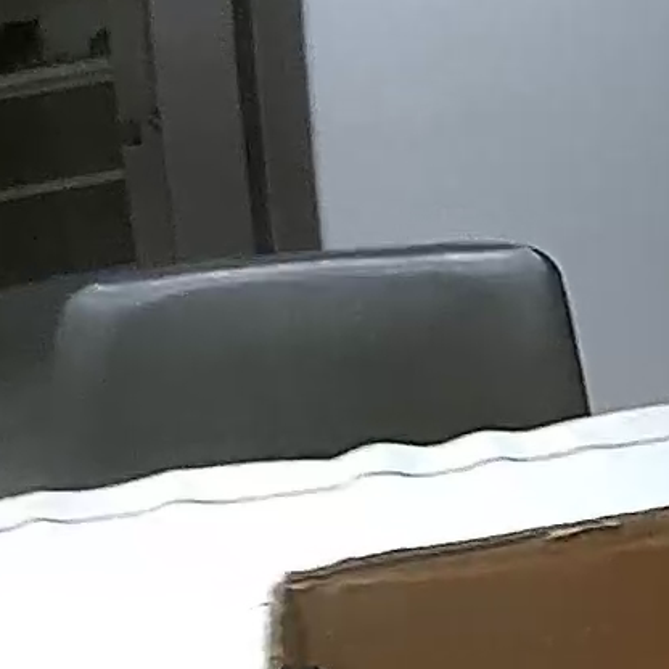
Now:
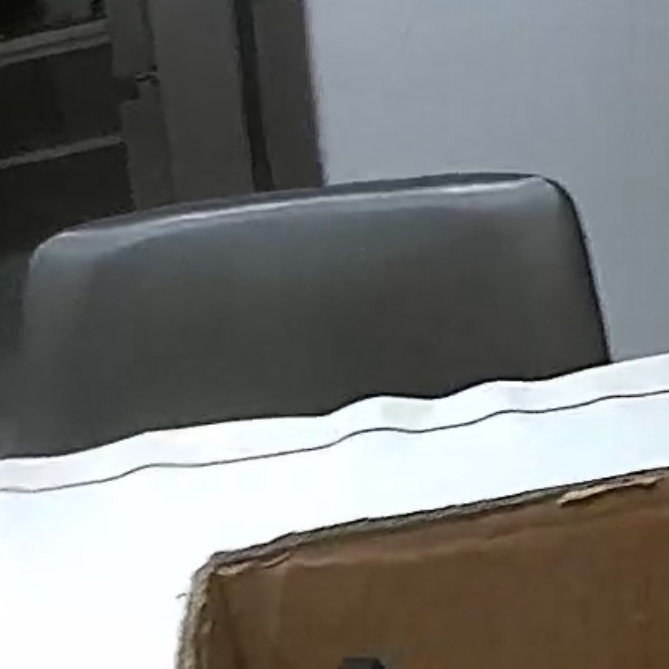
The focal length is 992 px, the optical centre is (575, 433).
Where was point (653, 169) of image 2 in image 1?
[634, 222]
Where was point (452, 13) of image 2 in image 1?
[446, 71]
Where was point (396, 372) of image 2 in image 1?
[396, 421]
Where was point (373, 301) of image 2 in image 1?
[377, 356]
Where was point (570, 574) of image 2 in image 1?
[552, 595]
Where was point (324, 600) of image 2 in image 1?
[366, 612]
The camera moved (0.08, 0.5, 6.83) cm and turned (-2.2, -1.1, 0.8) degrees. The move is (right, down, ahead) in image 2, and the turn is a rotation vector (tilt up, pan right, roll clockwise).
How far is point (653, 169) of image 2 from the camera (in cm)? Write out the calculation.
Match in image 1: (634, 222)
Lens distortion: too large to triangulate
Depth ≈ 137.7 cm
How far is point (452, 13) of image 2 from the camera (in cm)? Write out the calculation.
Match in image 1: (446, 71)
Lens distortion: too large to triangulate
Depth ≈ 120.3 cm
